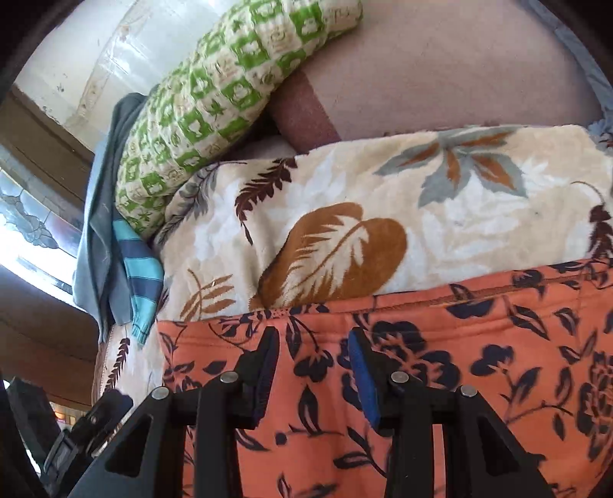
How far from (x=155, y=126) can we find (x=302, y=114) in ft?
0.73

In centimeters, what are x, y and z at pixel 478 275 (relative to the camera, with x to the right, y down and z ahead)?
(12.4, 0.4, 14.3)

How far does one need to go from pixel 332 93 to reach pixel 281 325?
29.1 cm

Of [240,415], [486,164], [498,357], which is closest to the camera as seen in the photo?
[240,415]

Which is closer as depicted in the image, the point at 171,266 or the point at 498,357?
the point at 498,357

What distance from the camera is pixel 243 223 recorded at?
0.26m

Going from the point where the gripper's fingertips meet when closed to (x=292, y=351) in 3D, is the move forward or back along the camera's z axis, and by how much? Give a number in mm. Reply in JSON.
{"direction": "forward", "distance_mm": 31}

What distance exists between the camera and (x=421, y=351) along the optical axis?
0.413 ft

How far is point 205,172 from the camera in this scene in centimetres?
29.3

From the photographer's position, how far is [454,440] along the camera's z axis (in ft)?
0.15

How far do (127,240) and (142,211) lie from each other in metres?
0.06

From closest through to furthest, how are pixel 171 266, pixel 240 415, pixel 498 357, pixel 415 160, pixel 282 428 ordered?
pixel 240 415 → pixel 498 357 → pixel 282 428 → pixel 415 160 → pixel 171 266

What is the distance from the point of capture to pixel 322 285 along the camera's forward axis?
8.03 inches

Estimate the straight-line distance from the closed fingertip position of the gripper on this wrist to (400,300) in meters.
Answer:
0.07

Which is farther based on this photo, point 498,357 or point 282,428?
point 282,428

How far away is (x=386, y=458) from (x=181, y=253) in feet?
1.18

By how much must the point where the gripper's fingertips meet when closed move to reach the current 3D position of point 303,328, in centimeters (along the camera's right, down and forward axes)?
(-0.6, 0.5, 3.6)

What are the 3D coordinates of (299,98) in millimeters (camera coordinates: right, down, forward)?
(-16, -240, 264)

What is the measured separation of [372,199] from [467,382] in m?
0.18

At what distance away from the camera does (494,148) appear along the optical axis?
16.0 cm

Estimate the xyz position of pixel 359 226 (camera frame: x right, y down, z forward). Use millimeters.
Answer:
(45, -40, 212)

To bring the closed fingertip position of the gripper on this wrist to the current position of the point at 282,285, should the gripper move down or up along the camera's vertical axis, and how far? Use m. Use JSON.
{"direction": "up", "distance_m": 0.022}

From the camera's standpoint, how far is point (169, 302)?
11.58 inches

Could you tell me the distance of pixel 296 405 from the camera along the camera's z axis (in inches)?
5.60

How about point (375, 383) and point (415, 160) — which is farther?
point (415, 160)

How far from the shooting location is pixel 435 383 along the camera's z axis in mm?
114

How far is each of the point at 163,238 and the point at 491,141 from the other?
1.670 feet
